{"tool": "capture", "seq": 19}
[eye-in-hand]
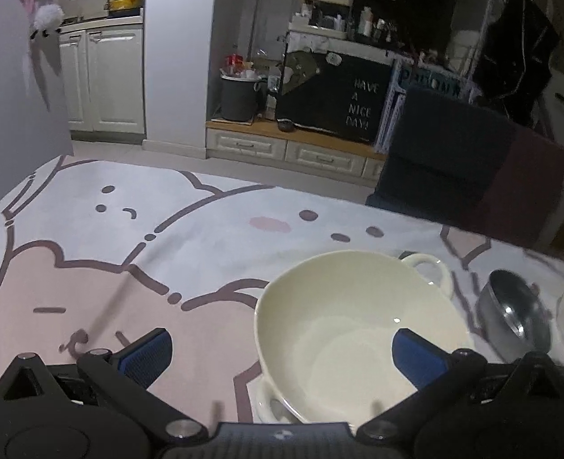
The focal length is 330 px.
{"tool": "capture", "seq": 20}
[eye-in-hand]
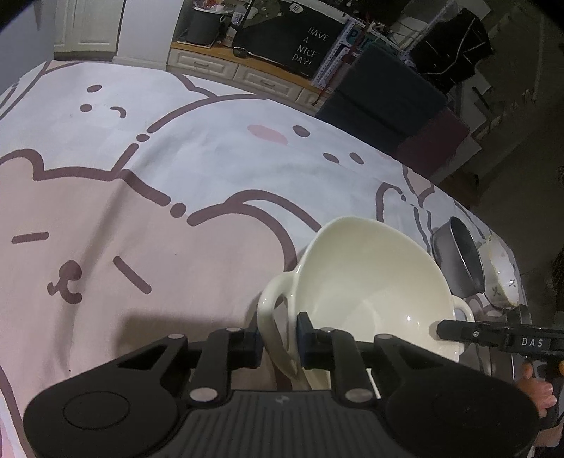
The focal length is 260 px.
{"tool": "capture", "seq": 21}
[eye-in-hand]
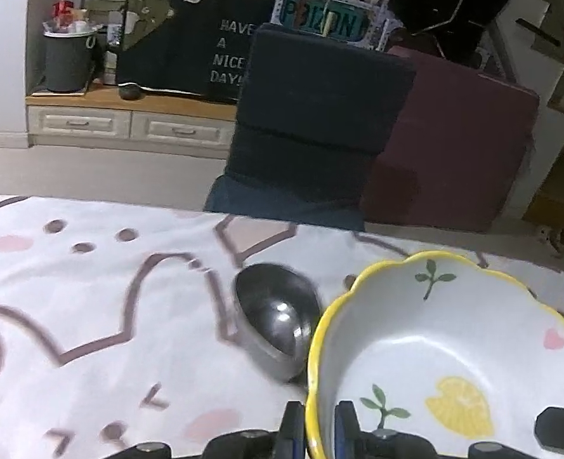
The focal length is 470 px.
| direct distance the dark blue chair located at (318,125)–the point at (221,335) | 82 cm |
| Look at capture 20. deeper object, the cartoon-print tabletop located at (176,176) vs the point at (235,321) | the cartoon-print tabletop located at (176,176) |
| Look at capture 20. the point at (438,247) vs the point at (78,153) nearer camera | the point at (78,153) |
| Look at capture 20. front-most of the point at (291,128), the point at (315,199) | the point at (315,199) |
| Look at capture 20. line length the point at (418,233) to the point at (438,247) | 3 cm |
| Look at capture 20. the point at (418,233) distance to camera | 33 cm |
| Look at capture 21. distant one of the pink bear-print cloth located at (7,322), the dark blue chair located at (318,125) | the dark blue chair |
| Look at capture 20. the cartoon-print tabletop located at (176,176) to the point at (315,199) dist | 14 cm |
